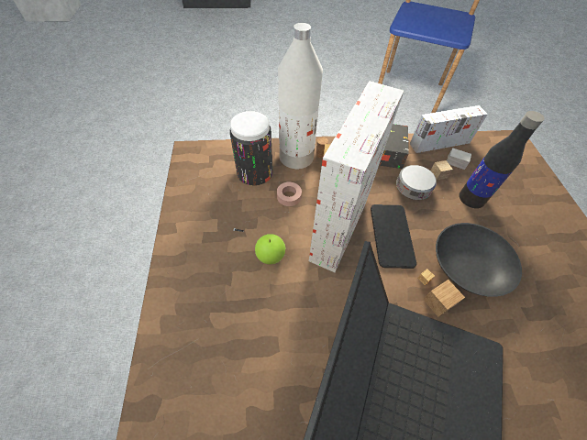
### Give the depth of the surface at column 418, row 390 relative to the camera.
50.9 cm

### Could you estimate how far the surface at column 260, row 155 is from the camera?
68.1 cm

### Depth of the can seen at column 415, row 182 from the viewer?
73.2 cm

